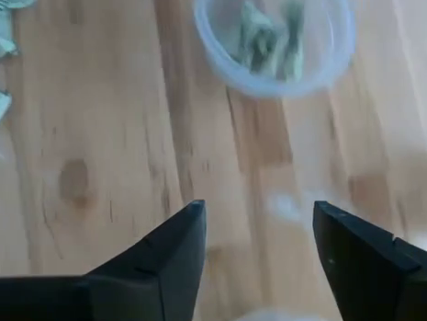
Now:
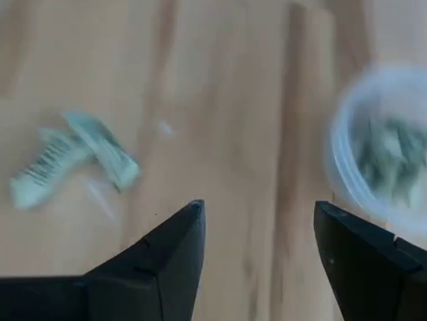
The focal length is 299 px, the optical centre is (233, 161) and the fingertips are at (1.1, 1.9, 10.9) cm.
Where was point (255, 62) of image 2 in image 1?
out of view
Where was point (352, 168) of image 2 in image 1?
[224, 56]
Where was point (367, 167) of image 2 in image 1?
[246, 49]
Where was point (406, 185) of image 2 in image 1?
[291, 57]
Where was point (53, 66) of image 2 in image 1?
out of view
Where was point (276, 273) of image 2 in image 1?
[182, 170]
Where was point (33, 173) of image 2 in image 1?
out of view
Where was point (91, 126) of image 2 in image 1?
out of view
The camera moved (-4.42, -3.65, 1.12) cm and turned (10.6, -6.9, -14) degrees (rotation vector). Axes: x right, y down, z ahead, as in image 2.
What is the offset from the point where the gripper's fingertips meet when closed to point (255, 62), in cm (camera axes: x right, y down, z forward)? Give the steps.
Same point in image 1: out of view, so can't triangulate
Depth ≈ 23.5 cm
Right of the camera = (x - centre x) * depth / focal length = (255 - 233) * 23.5 / 299 = 1.7 cm
Down from the camera = (y - centre y) * depth / focal length = (62 - 161) * 23.5 / 299 = -7.8 cm
Offset = (right, down, depth) - fingertips = (1.7, -7.8, 23.5) - (1.1, 1.9, 10.9) = (0.6, -9.7, 12.6) cm
Between the fingers? no
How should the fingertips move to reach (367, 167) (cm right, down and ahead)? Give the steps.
Same point in image 1: (246, 49)
Lens distortion: small
Without the rotation = (246, 49) rotated by (-10.6, 6.9, 14) degrees = (300, 117)
Disparity in x = 300 - 367 = -67 px
Pixels from centre = 300 - 233 = 67 px
Depth = (focal length * move right - pixels from centre * move ahead) / disparity = (299 * (-4.42) - 67 * 1.12) / (-67) = (-1321.58 - 75.04) / (-67) = -1396.62 / (-67) = 20.8 cm
Right of the camera = (x - centre x) * depth / focal length = (367 - 233) * 20.8 / 299 = 9.3 cm
Down from the camera = (y - centre y) * depth / focal length = (167 - 161) * 20.8 / 299 = 0.4 cm
Offset = (right, down, depth) - fingertips = (9.3, 0.4, 20.8) - (1.1, 1.9, 10.9) = (8.2, -1.5, 9.9) cm
Between the fingers? no
